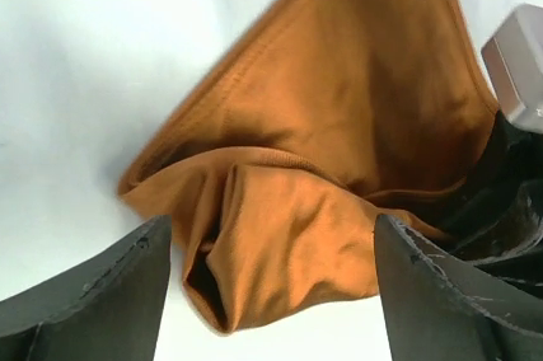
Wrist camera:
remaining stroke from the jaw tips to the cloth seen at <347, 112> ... 10 cm
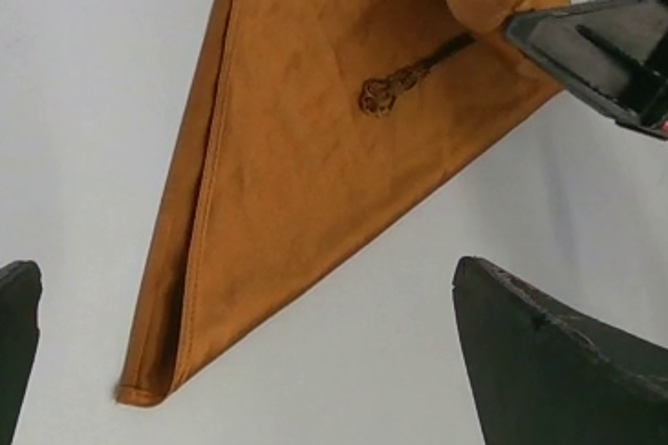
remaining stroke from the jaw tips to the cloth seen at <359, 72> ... 27 cm
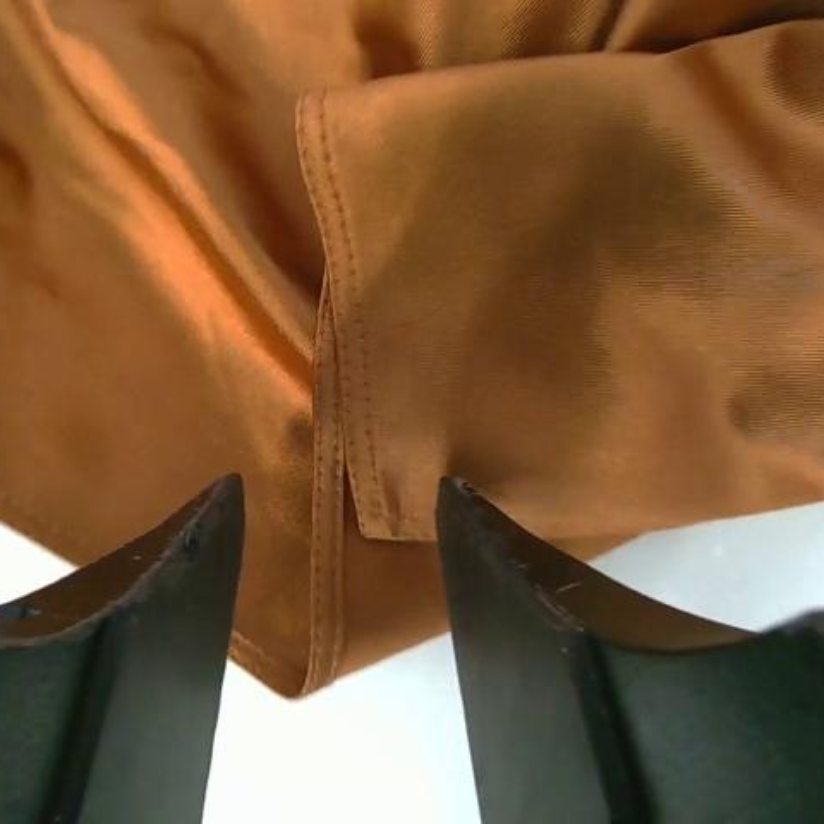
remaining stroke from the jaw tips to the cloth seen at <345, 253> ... 4 cm
